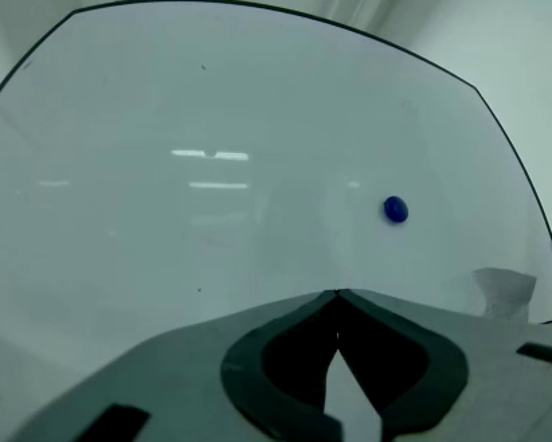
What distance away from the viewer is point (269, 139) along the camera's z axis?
7.71 inches

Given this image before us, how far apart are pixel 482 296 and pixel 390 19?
8.414 ft

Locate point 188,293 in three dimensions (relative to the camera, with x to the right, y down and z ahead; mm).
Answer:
(-64, 52, 148)

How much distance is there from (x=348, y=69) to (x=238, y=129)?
226 mm

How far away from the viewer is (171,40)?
22.9cm

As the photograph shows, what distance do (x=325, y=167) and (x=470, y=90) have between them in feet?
2.177

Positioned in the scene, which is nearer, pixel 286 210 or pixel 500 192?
pixel 286 210

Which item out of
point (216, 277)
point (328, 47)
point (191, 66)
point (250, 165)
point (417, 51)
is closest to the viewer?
point (216, 277)

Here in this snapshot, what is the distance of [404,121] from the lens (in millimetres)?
239

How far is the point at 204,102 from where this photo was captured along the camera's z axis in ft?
0.657

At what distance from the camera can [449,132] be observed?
254 millimetres

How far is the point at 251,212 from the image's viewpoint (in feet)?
0.561

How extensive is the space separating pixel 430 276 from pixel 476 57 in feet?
4.834

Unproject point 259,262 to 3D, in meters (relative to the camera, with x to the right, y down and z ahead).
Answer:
(-0.013, 0.031, 0.157)

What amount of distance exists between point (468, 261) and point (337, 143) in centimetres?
22.0

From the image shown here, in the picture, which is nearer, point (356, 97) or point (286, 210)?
point (286, 210)

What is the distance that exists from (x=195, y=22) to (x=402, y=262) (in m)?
0.465

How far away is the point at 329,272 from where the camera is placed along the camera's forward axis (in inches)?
6.27

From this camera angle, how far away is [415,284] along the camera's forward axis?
0.163 metres

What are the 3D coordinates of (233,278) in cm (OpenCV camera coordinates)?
(-3.2, 4.2, 15.4)

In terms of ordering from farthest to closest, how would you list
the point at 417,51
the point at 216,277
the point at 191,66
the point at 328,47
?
1. the point at 417,51
2. the point at 328,47
3. the point at 191,66
4. the point at 216,277

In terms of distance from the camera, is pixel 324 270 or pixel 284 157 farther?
pixel 284 157

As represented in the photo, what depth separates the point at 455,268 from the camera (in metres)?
0.172
